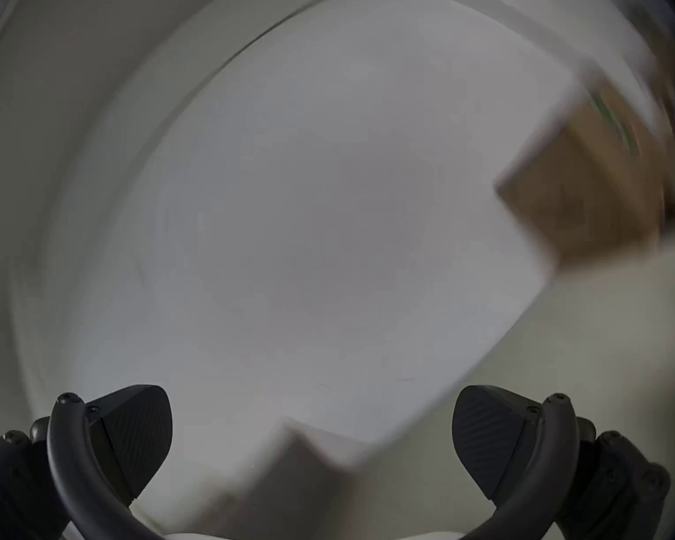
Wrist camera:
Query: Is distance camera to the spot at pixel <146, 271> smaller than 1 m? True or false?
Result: false
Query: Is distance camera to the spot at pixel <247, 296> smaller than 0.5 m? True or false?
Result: false
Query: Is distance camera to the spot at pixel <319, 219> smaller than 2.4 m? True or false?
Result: true
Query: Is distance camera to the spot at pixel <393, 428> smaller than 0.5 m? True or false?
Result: false
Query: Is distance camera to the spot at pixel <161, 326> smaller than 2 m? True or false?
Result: true
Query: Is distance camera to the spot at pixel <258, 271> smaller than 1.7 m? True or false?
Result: true
